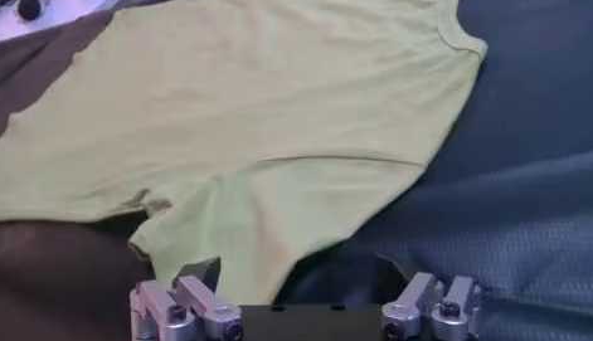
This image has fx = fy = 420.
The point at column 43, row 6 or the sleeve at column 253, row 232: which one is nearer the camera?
the sleeve at column 253, row 232

